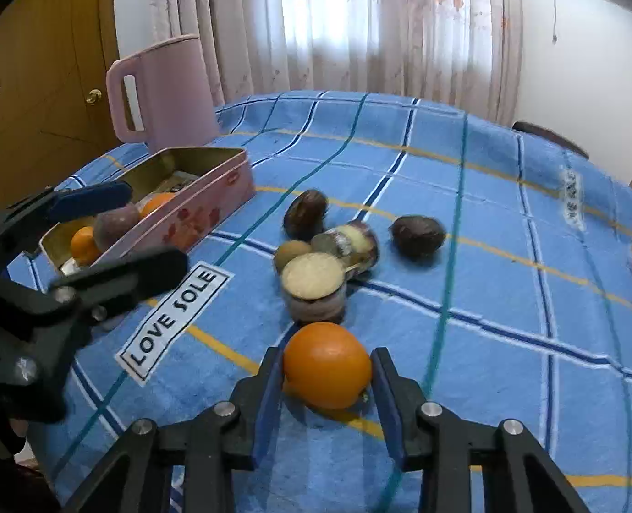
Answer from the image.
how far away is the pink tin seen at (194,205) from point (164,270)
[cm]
That's roughly 13.4 cm.
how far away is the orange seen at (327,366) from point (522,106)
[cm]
That's roughly 262.6 cm.
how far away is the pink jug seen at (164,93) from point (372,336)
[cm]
That's roughly 47.8 cm.
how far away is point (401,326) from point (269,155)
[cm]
That's roughly 28.9 cm.
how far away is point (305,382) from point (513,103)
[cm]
That's roughly 256.3 cm.
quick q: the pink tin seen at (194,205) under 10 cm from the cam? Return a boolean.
False
